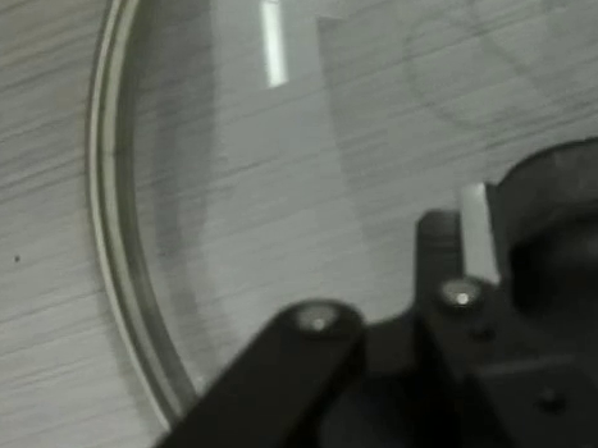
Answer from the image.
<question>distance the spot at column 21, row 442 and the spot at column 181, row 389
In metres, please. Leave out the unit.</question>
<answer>0.092</answer>
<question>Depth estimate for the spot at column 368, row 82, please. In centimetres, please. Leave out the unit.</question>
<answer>24.1</answer>
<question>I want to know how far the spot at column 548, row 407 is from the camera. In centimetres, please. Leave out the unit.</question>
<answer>9.6</answer>
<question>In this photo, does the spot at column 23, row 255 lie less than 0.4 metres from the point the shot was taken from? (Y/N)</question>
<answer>Y</answer>
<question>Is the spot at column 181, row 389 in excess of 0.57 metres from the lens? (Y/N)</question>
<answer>N</answer>
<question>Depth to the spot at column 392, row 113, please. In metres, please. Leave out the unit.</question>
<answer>0.243</answer>
